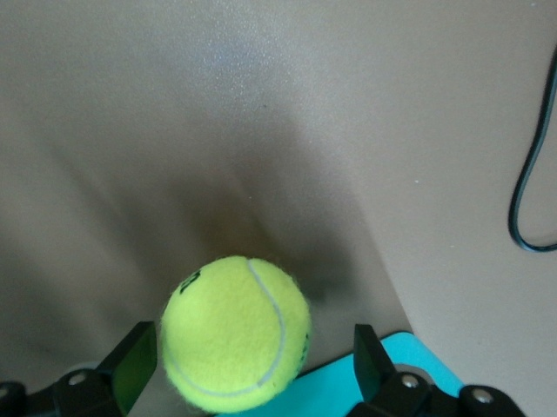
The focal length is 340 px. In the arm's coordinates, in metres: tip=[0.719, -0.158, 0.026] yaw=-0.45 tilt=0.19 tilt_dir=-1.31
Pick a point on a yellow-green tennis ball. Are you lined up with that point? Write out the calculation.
Yellow-green tennis ball: pixel (237, 321)
Going straight down, the gripper lands at: (258, 332)
Error right in the image ≈ -0.009 m
Error up in the image ≈ 0.026 m
Image right, in the arm's axes = (cos(yaw), sin(yaw)) = (cos(-0.45), sin(-0.45)) = (0.900, -0.435)
Image up, in the arm's axes = (-sin(yaw), cos(yaw)) = (0.435, 0.900)
Move = error right · image right + error up · image up = -0.009 · (0.900, -0.435) + 0.026 · (0.435, 0.900) = (0.003, 0.027) m
New position = tip + move = (0.719, -0.158) + (0.003, 0.027) = (0.722, -0.131) m
Length of the move = √(0.003² + 0.027²) = 0.027 m
Lined up (within 0.02 m)? 0.027 ≥ 0.02, so no
